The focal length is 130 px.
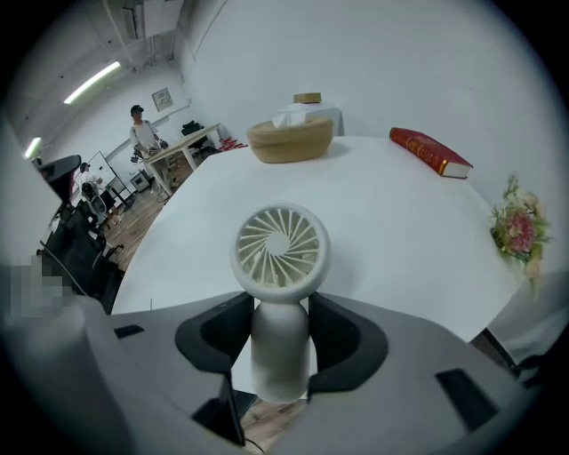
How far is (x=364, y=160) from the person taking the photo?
295 mm

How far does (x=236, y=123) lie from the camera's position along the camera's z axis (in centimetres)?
149.4

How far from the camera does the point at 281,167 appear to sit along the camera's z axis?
0.31 meters

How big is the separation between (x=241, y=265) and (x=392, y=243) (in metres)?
0.19

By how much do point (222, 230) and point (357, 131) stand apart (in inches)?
32.25

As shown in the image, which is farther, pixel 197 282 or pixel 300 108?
pixel 300 108

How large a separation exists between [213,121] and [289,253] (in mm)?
3114

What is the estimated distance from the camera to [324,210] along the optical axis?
0.21 meters

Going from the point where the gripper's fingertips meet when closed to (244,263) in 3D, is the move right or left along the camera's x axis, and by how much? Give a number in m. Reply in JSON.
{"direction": "left", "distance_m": 0.018}

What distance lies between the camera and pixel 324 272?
7.9 cm

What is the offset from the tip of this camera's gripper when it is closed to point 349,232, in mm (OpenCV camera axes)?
(97, -44, 67)

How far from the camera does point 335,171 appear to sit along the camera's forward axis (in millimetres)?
273

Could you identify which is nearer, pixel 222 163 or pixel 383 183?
pixel 383 183

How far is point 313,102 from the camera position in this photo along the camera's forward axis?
1.745 ft

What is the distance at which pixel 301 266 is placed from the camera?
81 mm

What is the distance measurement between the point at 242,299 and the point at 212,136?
3.84 m

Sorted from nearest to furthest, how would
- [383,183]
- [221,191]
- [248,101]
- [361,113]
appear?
[383,183], [221,191], [361,113], [248,101]

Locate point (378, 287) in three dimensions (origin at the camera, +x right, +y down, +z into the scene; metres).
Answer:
(0.103, 0.068, 0.122)

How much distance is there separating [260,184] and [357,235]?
8.34 inches

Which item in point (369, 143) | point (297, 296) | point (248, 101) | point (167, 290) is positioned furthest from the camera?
point (248, 101)

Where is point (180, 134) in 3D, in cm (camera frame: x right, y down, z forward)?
(-294.3, -259.0, 284.7)

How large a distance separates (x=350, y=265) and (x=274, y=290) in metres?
0.11

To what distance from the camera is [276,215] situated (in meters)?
0.10

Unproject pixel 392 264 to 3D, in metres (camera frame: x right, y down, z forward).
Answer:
(0.132, 0.047, 0.134)

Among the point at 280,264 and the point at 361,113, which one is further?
the point at 361,113

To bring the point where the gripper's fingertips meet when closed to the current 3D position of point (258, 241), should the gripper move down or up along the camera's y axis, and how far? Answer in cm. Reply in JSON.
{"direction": "up", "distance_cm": 4.2}

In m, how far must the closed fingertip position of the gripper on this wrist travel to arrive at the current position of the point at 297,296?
0.04
